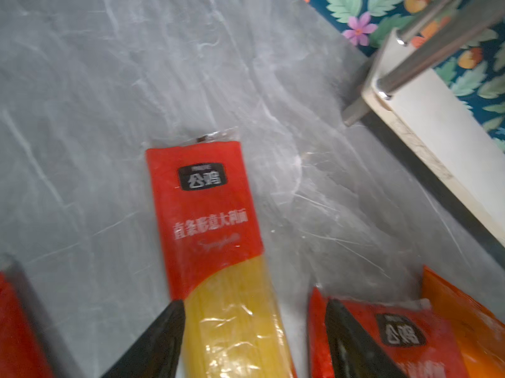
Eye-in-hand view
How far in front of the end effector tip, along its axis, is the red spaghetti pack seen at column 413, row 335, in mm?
58 millimeters
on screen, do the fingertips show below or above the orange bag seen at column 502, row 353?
Above
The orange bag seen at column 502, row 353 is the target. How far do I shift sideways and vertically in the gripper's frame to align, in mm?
Right 275 millimeters, then down 174 millimeters
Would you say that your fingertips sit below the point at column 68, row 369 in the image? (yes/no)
No
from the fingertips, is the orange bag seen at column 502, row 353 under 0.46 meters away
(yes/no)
Yes
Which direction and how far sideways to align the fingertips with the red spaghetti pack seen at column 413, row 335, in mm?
Right 147 millimeters
